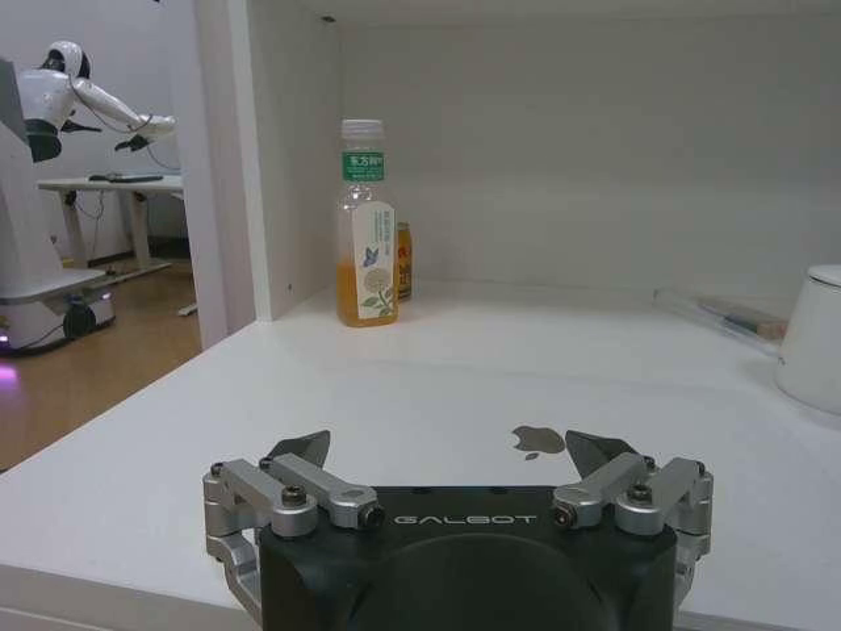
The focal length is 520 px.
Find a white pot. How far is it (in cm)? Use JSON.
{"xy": [810, 354], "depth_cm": 37.9}
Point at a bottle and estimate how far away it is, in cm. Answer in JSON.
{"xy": [365, 222], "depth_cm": 50.4}
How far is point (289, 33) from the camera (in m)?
0.540
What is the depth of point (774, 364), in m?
0.460
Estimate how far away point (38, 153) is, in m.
2.387
